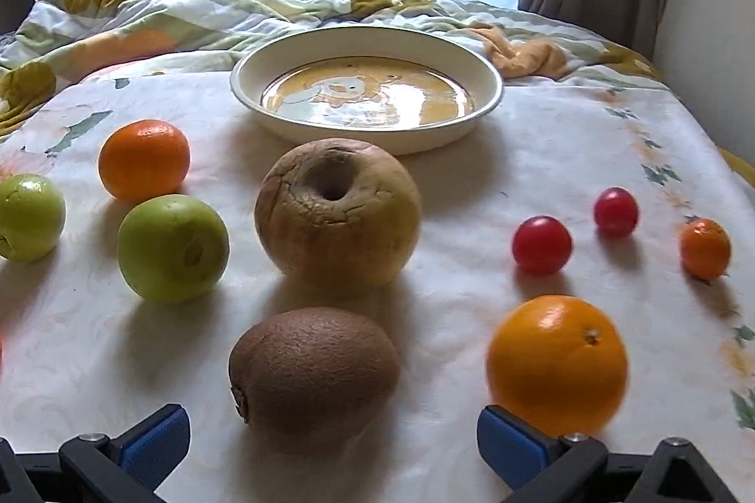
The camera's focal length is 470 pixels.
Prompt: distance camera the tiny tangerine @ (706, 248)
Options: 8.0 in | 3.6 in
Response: 8.0 in

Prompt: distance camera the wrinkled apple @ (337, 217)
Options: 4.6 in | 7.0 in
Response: 7.0 in

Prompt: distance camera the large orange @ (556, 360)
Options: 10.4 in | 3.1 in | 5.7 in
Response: 5.7 in

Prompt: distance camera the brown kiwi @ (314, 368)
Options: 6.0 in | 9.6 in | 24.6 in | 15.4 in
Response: 6.0 in

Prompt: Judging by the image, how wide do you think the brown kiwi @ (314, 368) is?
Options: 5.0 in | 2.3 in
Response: 2.3 in

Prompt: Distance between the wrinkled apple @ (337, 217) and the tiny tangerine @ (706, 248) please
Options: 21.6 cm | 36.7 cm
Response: 21.6 cm

